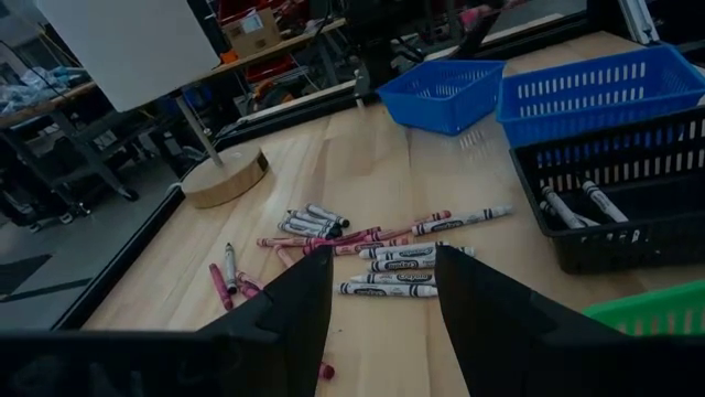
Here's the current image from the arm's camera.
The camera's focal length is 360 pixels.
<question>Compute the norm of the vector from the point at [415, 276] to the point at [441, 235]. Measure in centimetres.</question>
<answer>Straight line: 5.4 cm.</answer>
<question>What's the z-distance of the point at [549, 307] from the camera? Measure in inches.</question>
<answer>Roughly 2.7 in from the viewpoint.</answer>
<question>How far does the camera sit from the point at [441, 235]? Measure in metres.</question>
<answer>About 0.322 m from the camera.</answer>
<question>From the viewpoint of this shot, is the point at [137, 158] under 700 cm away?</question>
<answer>yes</answer>
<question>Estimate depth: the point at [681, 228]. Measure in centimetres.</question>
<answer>Looks like 20.2 cm.</answer>
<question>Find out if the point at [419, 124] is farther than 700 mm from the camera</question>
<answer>no</answer>
